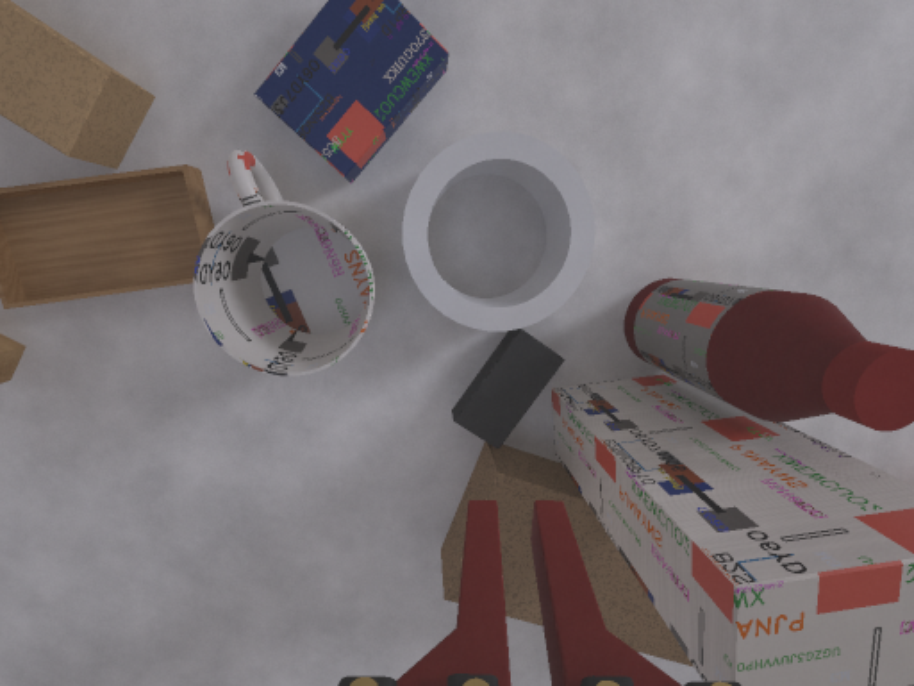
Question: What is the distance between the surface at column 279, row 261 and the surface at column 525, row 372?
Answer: 17 cm.

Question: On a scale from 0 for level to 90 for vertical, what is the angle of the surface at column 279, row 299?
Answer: 1 deg.

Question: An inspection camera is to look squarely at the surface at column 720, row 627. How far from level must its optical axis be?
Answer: 0 deg.

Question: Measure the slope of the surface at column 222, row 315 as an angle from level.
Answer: 85 deg.

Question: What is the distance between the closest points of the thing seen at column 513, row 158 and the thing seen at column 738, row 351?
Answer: 5 cm.

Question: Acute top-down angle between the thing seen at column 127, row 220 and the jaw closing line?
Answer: 7 deg.

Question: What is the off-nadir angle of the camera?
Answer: 13 deg.

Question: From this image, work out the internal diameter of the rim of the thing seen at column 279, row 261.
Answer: 8 cm.

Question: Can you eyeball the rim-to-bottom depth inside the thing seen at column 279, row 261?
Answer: 6 cm.

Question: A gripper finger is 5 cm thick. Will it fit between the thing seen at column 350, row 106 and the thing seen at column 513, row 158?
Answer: No.

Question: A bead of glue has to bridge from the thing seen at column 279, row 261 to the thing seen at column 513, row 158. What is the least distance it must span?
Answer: 2 cm.

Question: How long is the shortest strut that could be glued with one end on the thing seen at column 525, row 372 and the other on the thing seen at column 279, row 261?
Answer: 8 cm.

